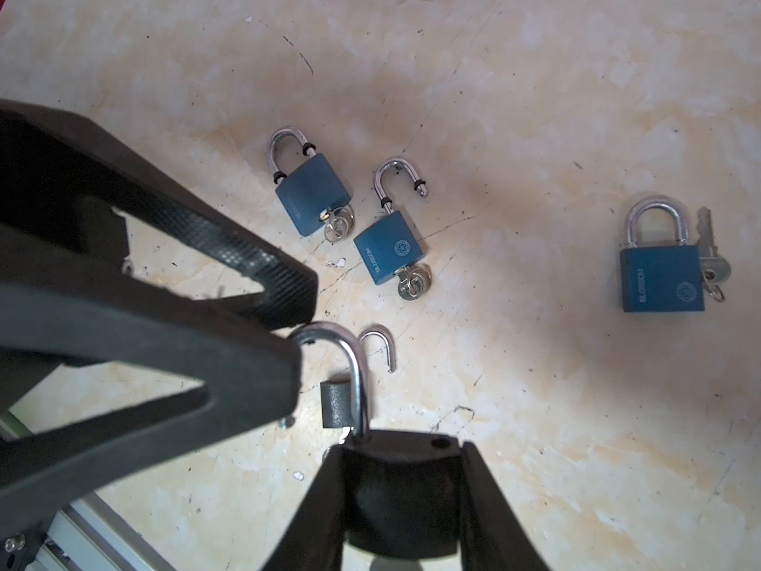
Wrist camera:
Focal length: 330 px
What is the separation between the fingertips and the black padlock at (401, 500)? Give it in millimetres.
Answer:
12 mm
